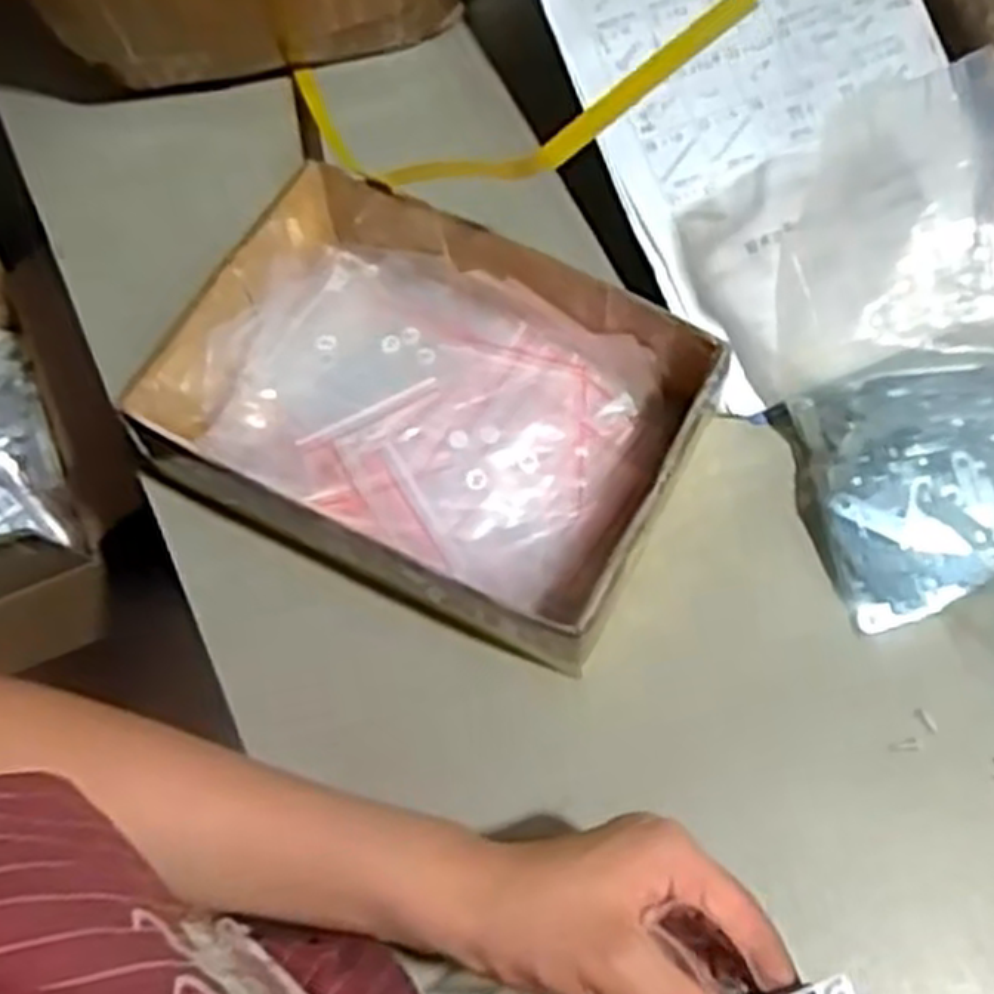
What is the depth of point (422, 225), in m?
0.553
